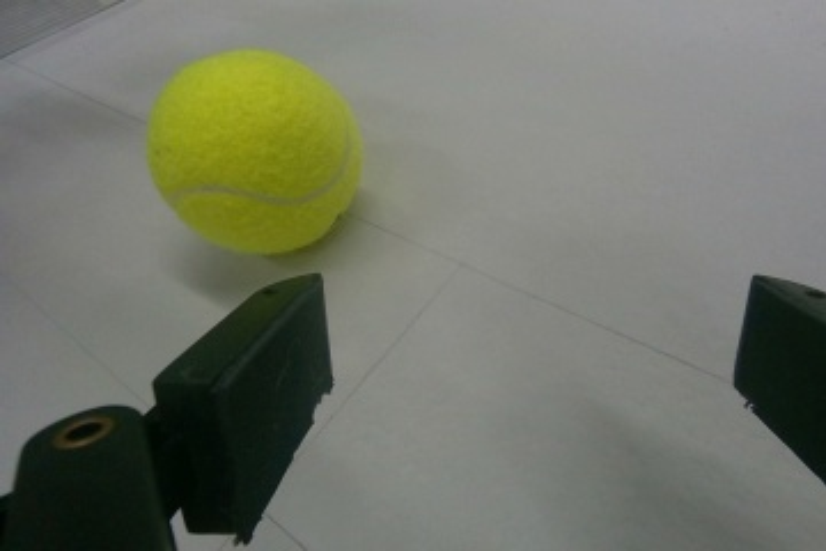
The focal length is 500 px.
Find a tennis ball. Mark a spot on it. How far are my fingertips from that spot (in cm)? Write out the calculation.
Where the fingertips would meet: at (524, 313), depth ≈ 11.2 cm
Tennis ball: at (255, 138), depth ≈ 14.3 cm
Ahead = object depth - fingertip depth = 14.3 - 11.2 = 3.1 cm
Right of the fingertips ≈ -7.5 cm
Down from the fingertips ≈ -4.8 cm
Total distance = √(ahead² + right² + down²) = √(3.1² + (-7.5)² + (-4.8)²) = 9.4 cm
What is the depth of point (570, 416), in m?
0.136
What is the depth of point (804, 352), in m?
0.079
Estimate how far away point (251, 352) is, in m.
0.068
